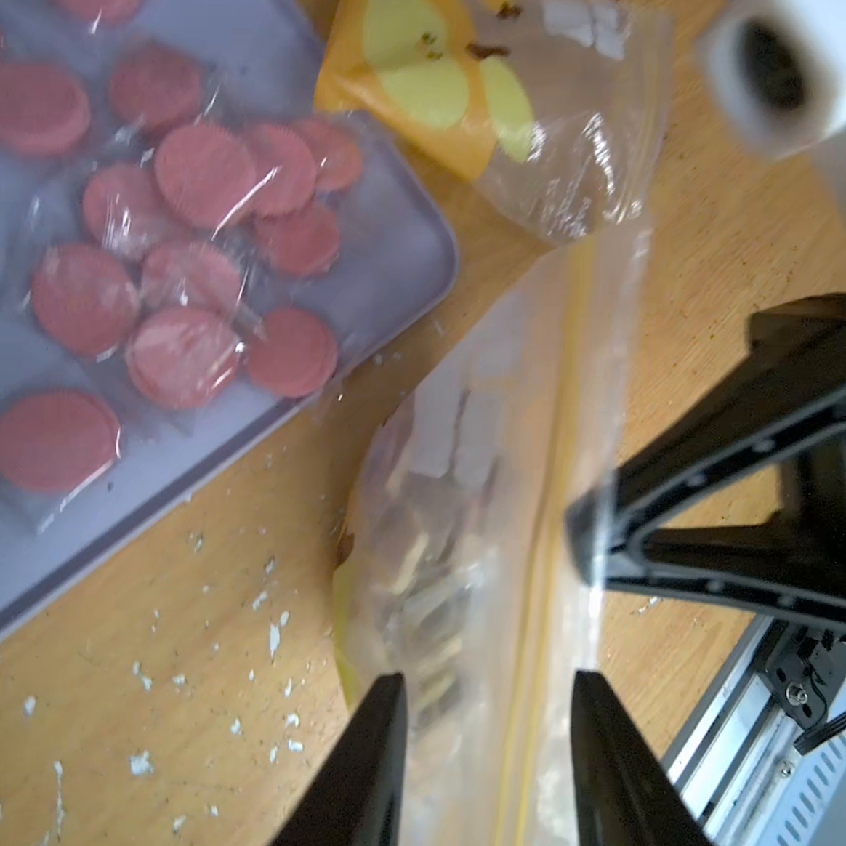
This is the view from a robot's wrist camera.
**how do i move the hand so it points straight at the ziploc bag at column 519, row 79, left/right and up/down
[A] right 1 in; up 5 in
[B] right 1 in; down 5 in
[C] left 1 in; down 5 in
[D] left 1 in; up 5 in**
A

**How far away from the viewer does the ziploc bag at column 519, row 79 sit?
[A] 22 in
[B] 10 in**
B

